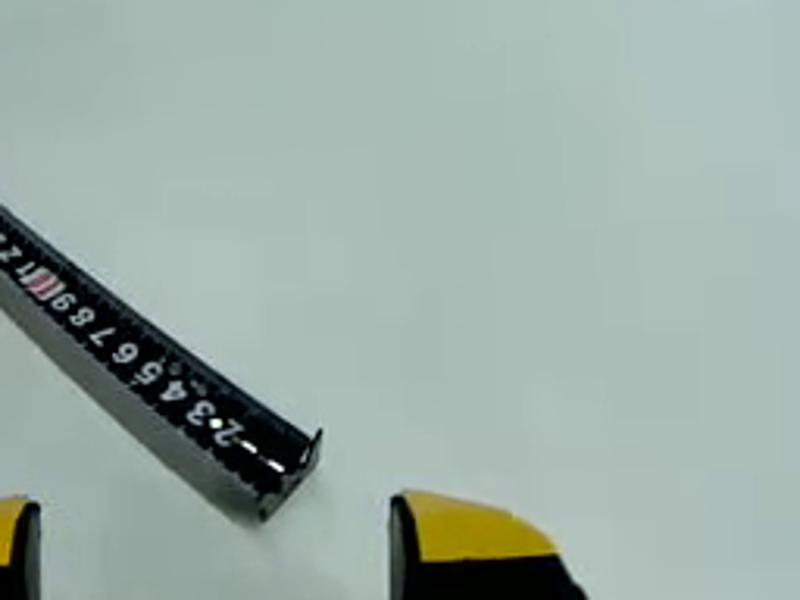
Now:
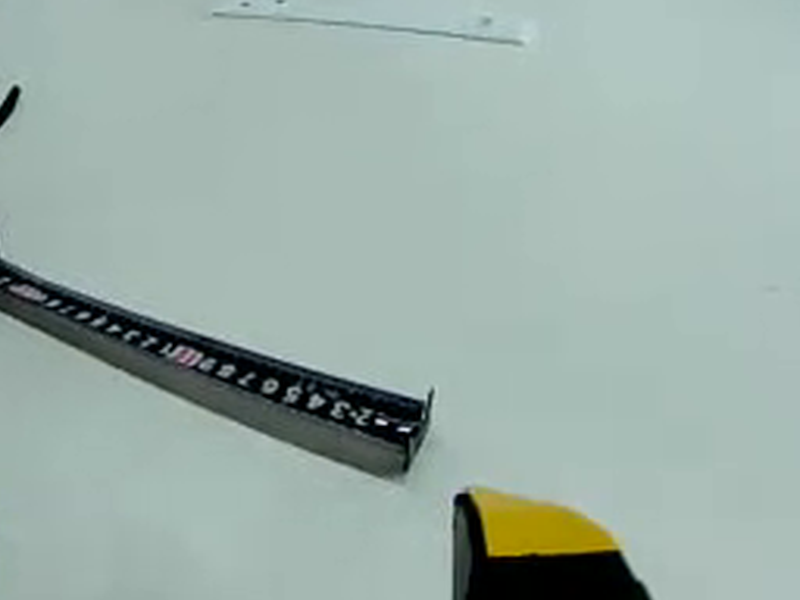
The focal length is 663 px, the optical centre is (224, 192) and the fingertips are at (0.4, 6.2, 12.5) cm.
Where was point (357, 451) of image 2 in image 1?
[209, 477]
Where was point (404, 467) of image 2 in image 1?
[264, 512]
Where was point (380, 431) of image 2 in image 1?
[242, 462]
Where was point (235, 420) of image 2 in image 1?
[77, 383]
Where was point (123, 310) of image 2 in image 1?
out of view
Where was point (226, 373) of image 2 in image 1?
[80, 320]
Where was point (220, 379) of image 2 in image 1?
[68, 327]
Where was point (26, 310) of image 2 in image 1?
out of view
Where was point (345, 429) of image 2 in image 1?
[197, 447]
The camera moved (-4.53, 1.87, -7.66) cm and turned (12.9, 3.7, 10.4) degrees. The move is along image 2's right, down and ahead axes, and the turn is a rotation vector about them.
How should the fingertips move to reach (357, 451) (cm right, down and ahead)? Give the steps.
Same point in image 1: (209, 477)
Lens distortion: significant, but it mostly cancels in the depth
Corrected for the turn = (209, 477) rotated by (-12.9, -3.7, -10.4) degrees = (235, 678)
Shift in y = 678 - 451 = 227 px
Pixels from centre = 678 - 192 = 486 px
Depth = (focal length * move down - pixels from centre * move ahead) / shift = (663 * 1.87 - 486 * (-7.66)) / 227 = (1239.81 - (-3722.76)) / 227 = 4962.57 / 227 = 21.9 cm
Right of the camera: about 4.7 cm
Down from the camera: about 9.2 cm
Offset = (right, down, depth) - fingertips = (4.7, 9.2, 21.9) - (0.4, 6.2, 12.5) = (4.3, 3.0, 9.4) cm
Would closing now pinch that exact spot? no
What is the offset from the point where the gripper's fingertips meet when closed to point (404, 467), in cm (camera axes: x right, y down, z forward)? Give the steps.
Same point in image 1: (264, 512)
Lens distortion: significant, but it mostly cancels in the depth
Corrected for the turn = (264, 512) rotated by (-12.9, -3.7, -10.4) degrees = (304, 708)
Shift in y = 708 - 467 = 241 px
Pixels from centre = 708 - 192 = 516 px
Depth = (focal length * move down - pixels from centre * move ahead) / shift = (663 * 1.87 - 516 * (-7.66)) / 241 = (1239.81 - (-3952.56)) / 241 = 5192.37 / 241 = 21.5 cm
Right of the camera: about 6.4 cm
Down from the camera: about 9.8 cm
Offset = (right, down, depth) - fingertips = (6.4, 9.8, 21.5) - (0.4, 6.2, 12.5) = (6.0, 3.6, 9.0) cm
Would closing now pinch that exact spot? no
